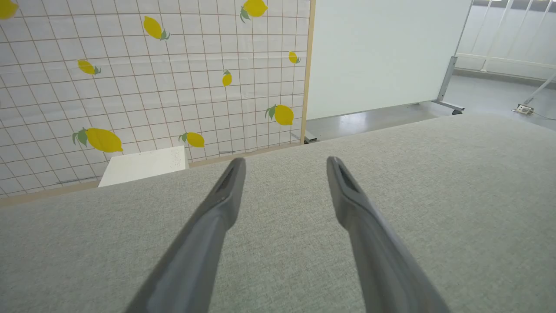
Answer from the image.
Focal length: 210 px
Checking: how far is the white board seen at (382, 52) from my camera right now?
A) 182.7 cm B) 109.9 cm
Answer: B) 109.9 cm
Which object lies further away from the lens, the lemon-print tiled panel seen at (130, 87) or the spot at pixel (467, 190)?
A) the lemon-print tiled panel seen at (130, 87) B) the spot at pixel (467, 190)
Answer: A) the lemon-print tiled panel seen at (130, 87)
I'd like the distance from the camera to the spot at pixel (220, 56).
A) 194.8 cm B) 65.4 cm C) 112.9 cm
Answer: B) 65.4 cm
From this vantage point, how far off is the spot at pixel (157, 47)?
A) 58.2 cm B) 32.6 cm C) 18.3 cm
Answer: A) 58.2 cm
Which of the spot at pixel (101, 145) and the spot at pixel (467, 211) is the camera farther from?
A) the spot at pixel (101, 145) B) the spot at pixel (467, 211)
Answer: A) the spot at pixel (101, 145)
